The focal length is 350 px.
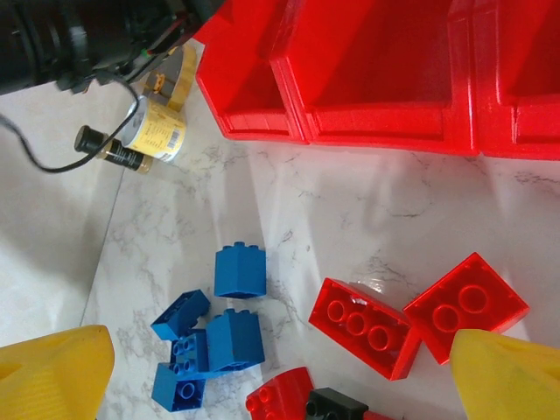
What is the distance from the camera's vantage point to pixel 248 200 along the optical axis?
34.1 centimetres

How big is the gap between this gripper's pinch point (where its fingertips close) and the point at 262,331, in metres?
0.199

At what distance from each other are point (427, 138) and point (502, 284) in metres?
0.081

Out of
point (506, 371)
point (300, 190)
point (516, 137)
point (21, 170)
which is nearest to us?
point (506, 371)

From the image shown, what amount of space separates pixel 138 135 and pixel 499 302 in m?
0.434

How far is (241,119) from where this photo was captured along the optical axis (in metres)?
0.311

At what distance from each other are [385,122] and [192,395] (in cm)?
28.5

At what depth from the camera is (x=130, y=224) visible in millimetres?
551

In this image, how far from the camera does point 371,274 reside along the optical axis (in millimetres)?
226

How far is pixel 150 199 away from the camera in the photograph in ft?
1.698

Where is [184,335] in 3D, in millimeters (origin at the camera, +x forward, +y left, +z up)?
(312, 87, -111)

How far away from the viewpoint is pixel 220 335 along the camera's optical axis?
10.63 inches

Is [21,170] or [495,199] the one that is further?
[21,170]

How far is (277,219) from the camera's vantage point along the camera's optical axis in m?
0.304

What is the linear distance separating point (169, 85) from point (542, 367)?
56.4 centimetres

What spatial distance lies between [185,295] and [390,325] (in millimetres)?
230

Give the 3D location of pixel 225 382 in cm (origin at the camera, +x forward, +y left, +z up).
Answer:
(29.9, 4.8, -14.8)

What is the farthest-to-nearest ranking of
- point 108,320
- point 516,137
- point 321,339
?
point 108,320
point 321,339
point 516,137

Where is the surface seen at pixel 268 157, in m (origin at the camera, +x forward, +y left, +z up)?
(0.337, 0.011, 0.054)

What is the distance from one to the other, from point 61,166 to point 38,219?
0.104 metres

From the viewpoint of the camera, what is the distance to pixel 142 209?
53.1cm

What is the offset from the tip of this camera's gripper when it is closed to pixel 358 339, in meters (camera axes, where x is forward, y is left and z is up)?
(0.106, -0.045, -0.038)

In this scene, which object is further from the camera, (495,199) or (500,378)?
(495,199)

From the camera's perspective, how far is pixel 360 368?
0.704 ft

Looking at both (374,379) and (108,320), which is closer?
(374,379)

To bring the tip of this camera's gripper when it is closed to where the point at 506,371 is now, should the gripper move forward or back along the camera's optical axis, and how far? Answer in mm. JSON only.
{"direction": "back", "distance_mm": 21}

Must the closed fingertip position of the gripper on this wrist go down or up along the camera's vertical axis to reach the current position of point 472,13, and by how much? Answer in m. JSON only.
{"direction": "up", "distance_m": 0.115}
